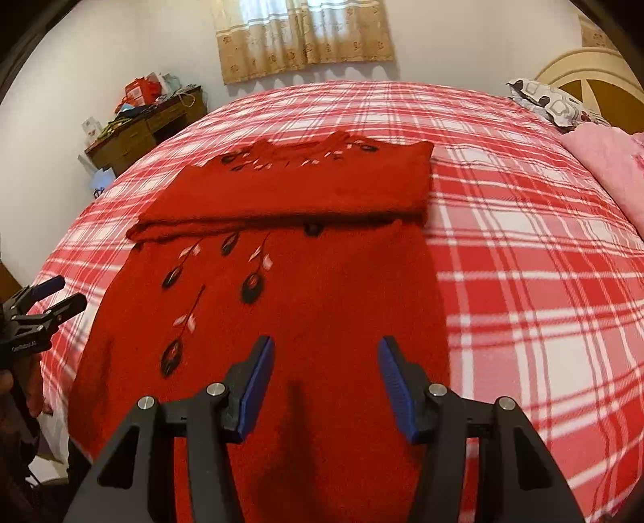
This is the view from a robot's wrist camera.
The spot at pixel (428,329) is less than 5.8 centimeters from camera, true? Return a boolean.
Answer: false
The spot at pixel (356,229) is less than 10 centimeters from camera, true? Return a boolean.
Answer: false
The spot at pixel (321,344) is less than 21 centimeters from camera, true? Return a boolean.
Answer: true
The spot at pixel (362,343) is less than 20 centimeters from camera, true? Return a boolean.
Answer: true
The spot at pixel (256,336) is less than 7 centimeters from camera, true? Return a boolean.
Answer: false
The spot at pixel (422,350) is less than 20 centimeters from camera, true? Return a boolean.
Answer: true
